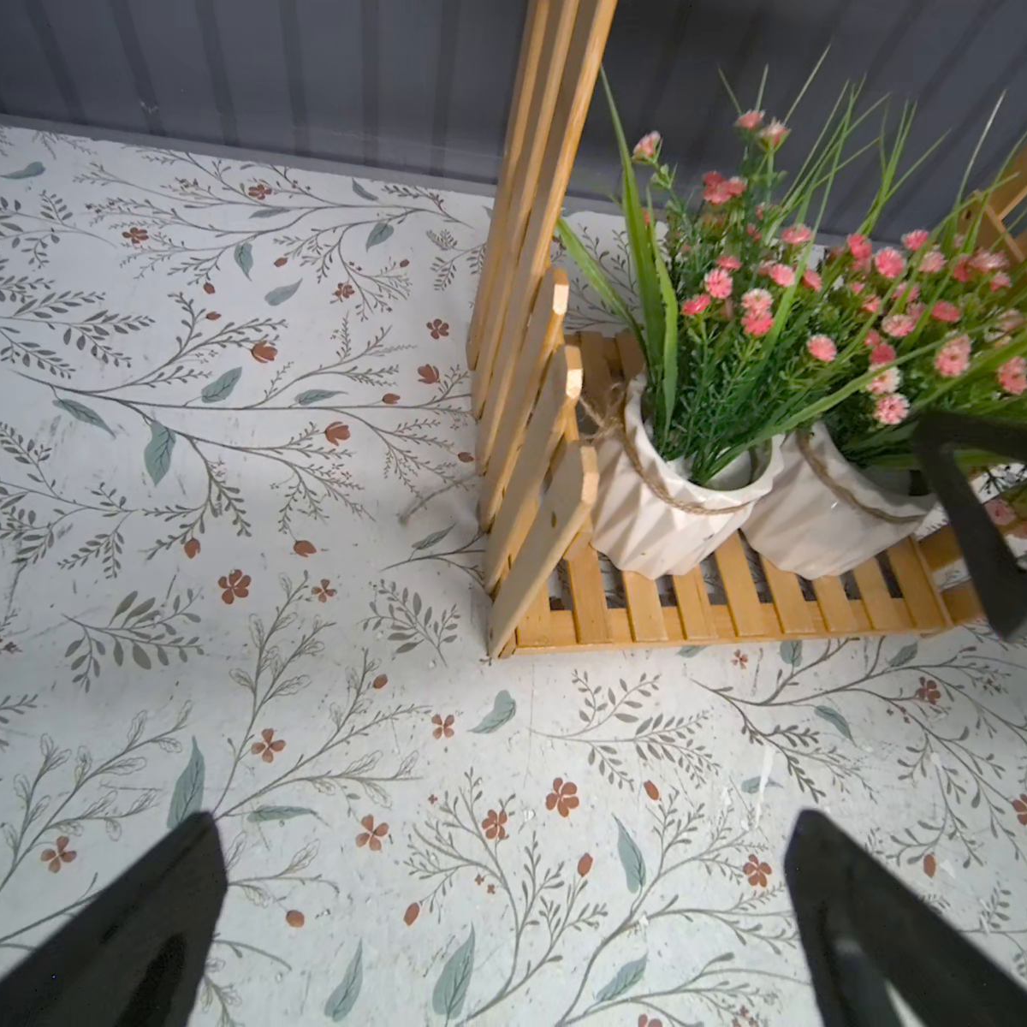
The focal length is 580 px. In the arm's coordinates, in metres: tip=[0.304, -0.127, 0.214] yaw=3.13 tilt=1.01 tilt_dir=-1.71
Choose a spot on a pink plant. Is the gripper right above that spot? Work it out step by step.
Pink plant: pixel (893, 404)
Spot straight below the gripper: (415, 861)
Error right in the picture ≈ 0.160 m
Error up in the picture ≈ 0.140 m
Picture right, in the arm's axes = (cos(yaw), sin(yaw)) = (cos(3.13), sin(3.13)) = (-1.000, 0.012)
Picture up, in the arm's axes = (-sin(yaw), cos(yaw)) = (-0.012, -1.000)
Move = error right * picture right + error up * picture up = 0.160 * (-1.000, 0.012) + 0.140 * (-0.012, -1.000) = (-0.162, -0.138) m
New position = tip + move = (0.304, -0.127) + (-0.162, -0.138) = (0.142, -0.265) m
Distance to move = sqrt((-0.162)^2 + (-0.138)^2) = 0.213 m
Lined up (within 0.02 m)? 0.213 >= 0.02, so no
